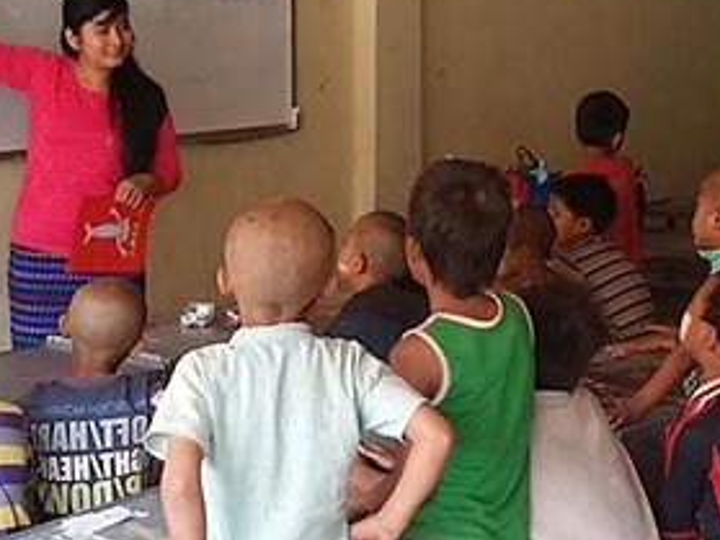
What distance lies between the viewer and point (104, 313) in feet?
8.92

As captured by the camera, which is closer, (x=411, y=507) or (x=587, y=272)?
(x=411, y=507)

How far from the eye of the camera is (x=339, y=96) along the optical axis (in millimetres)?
5705

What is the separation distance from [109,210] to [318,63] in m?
2.00

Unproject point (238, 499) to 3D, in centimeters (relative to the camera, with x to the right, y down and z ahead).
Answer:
(-15, 29, 199)

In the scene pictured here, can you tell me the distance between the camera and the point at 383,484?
232 cm

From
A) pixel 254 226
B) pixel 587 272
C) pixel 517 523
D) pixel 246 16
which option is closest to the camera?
pixel 254 226

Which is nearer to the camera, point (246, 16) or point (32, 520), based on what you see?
point (32, 520)

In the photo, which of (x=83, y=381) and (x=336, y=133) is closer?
(x=83, y=381)

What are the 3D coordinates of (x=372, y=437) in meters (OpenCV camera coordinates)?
(0.02, 0.23, 2.17)

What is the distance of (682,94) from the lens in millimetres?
7864

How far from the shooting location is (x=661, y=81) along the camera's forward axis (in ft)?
25.2

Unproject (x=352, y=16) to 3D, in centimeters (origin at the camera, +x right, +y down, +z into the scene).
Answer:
(-3, -92, 571)

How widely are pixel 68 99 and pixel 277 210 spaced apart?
196cm

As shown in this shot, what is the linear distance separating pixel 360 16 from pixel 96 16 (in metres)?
2.11

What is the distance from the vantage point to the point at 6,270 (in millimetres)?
4480

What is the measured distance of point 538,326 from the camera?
8.16 feet

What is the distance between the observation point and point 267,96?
5.33 meters

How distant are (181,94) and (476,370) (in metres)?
2.91

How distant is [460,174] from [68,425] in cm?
76

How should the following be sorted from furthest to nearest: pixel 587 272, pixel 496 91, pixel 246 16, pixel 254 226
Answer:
1. pixel 496 91
2. pixel 246 16
3. pixel 587 272
4. pixel 254 226

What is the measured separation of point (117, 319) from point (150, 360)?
1.76 ft

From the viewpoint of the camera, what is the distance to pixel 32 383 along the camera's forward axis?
3.14 metres
